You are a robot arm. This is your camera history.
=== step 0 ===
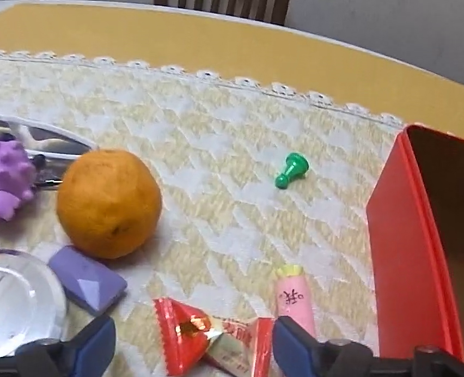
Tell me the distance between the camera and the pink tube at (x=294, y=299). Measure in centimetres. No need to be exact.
19
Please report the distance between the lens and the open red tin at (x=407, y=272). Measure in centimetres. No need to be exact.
18
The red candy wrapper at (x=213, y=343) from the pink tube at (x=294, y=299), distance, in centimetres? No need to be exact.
5
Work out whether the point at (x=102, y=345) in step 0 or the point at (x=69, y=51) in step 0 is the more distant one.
point at (x=69, y=51) in step 0
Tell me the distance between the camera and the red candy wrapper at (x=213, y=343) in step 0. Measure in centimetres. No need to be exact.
16
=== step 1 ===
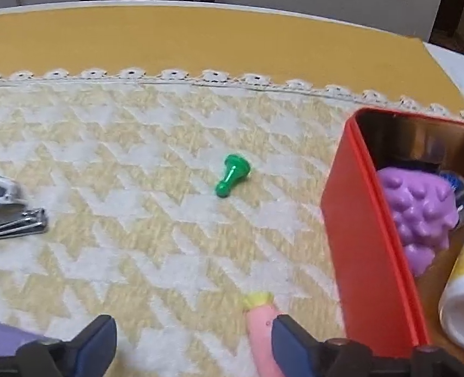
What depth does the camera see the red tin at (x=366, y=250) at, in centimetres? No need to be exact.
17
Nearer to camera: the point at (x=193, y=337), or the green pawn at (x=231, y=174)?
point at (x=193, y=337)
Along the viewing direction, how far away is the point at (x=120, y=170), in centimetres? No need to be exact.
25
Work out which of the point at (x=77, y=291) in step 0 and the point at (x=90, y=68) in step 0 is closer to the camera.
point at (x=77, y=291) in step 0
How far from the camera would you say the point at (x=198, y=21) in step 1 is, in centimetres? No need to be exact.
42
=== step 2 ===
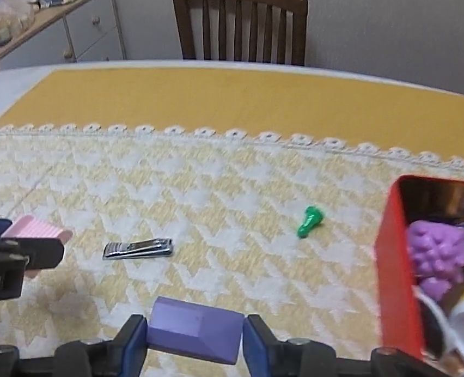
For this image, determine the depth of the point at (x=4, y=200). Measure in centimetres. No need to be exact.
38
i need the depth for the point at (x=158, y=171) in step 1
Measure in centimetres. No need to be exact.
25
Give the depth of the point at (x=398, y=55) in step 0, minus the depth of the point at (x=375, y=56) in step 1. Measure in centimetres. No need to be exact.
73
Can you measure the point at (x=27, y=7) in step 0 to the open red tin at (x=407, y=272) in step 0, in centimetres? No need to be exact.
61
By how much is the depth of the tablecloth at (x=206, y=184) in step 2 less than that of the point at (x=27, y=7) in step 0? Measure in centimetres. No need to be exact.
14
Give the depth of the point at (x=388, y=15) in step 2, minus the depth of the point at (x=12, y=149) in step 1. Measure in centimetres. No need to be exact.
82
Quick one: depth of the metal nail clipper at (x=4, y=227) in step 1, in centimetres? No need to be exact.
20
